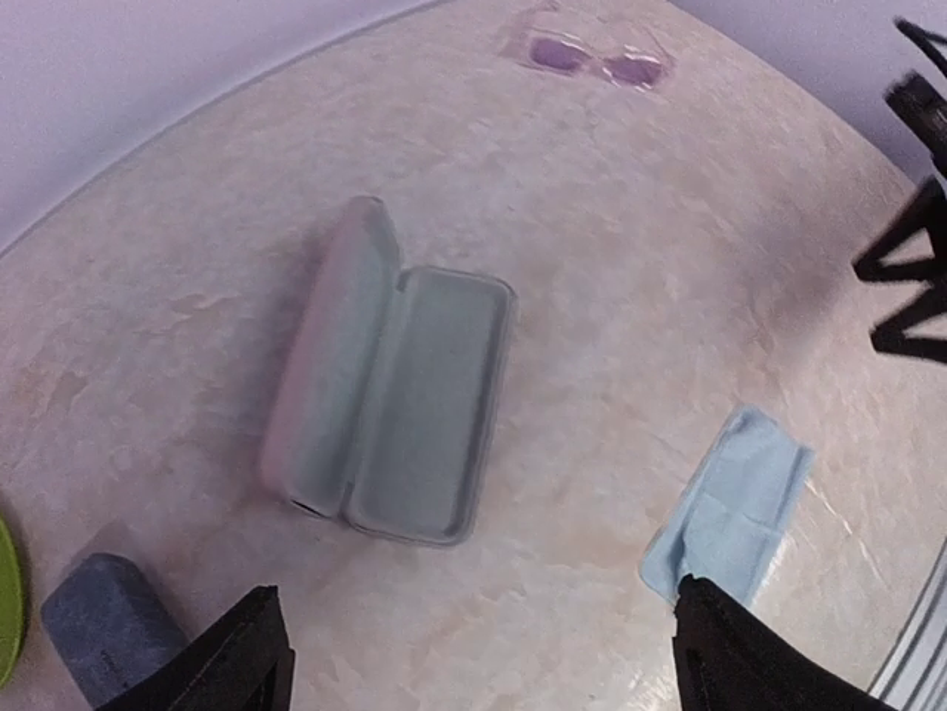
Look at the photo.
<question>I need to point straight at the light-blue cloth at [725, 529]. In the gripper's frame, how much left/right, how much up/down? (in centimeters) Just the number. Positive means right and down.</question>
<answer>14.6, 12.3</answer>
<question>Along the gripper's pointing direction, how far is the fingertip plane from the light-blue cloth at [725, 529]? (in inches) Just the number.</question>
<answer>5.4</answer>
